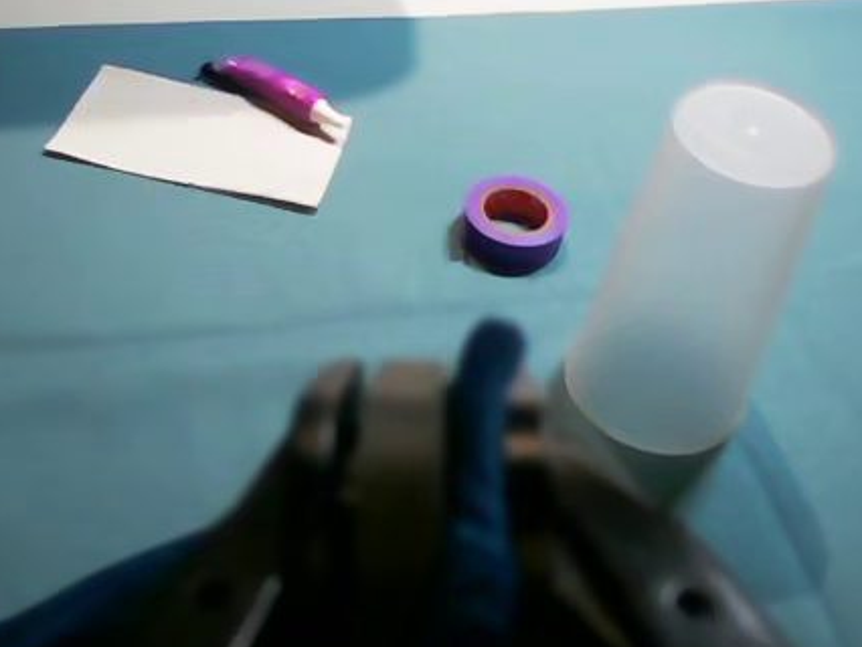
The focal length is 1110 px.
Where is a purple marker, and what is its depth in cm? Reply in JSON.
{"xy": [253, 77], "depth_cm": 57.0}
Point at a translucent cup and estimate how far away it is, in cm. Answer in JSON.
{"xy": [721, 219], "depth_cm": 38.8}
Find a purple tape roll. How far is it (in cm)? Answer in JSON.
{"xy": [514, 209], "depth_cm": 53.9}
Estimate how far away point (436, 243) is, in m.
0.524
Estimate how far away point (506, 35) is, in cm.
63.9
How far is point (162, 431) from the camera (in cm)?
43.7
